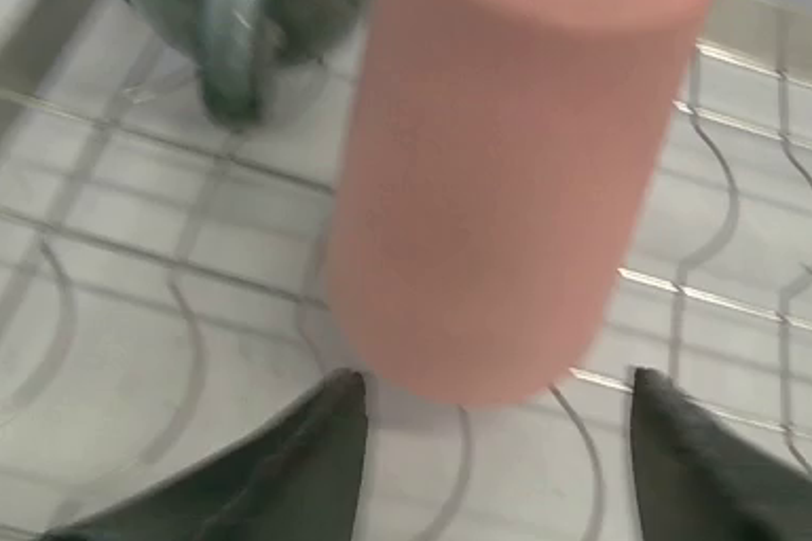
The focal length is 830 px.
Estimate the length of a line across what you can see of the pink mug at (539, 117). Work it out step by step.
Physical size: about 6.3 cm
Opposite edges: (362, 82), (660, 142)
Size in pixels = sqrt((660 - 362)^2 + (142 - 82)^2) = 304 px
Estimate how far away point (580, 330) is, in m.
0.22
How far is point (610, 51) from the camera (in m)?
0.14
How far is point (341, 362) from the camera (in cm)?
28.5
